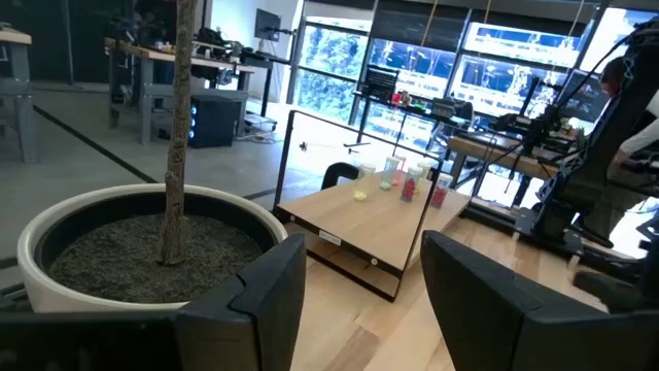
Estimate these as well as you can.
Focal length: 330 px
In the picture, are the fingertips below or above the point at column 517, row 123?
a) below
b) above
a
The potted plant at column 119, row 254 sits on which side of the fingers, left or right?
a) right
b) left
b
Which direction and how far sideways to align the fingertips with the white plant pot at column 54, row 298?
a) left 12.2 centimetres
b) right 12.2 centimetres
a
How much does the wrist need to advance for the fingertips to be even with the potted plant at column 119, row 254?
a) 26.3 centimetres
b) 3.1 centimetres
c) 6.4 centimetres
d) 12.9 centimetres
c
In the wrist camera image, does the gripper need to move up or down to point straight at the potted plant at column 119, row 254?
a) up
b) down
b
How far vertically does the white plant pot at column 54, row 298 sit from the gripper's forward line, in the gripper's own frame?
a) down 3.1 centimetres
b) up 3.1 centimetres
a
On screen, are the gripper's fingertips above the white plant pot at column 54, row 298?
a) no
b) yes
b
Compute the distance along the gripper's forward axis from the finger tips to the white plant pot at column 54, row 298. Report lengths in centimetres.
1.2 centimetres
